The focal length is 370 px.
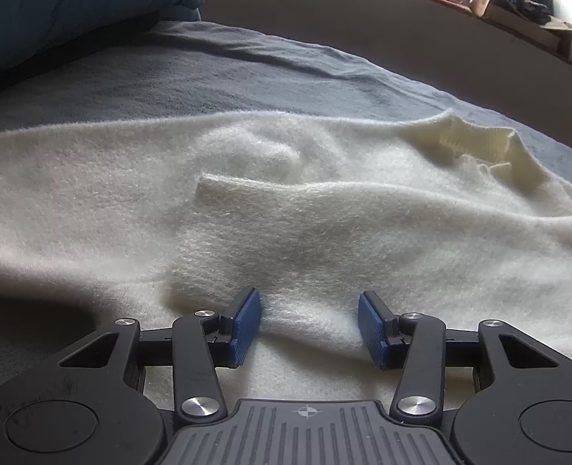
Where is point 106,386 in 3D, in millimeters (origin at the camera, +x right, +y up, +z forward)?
(-40, -34, 69)

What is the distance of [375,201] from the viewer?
209 millimetres

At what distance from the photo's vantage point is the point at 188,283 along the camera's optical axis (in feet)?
0.53

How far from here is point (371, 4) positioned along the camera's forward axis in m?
0.99

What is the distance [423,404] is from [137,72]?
42.5 centimetres

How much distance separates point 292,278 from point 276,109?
221 millimetres

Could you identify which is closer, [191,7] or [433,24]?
[191,7]

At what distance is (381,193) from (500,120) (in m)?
0.42

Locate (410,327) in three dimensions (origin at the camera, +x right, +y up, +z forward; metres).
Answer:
(0.040, -0.031, 0.111)

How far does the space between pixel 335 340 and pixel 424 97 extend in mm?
434

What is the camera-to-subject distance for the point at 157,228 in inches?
7.66

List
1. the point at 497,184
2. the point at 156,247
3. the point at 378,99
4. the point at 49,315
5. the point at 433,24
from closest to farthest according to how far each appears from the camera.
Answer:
the point at 49,315 < the point at 156,247 < the point at 497,184 < the point at 378,99 < the point at 433,24

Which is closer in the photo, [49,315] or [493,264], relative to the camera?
[49,315]

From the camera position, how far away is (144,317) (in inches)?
5.60

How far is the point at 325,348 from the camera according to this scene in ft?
0.50

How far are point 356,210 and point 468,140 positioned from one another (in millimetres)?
211

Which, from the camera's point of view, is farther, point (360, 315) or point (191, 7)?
point (191, 7)

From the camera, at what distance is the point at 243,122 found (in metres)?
0.28

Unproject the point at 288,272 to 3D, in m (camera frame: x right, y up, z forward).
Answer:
(0.001, -0.019, 0.178)

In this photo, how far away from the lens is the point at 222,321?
0.12m

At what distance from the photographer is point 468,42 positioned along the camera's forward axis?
96.7 cm

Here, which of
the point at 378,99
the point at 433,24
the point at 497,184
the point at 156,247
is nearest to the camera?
the point at 156,247

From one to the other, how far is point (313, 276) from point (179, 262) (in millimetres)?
66
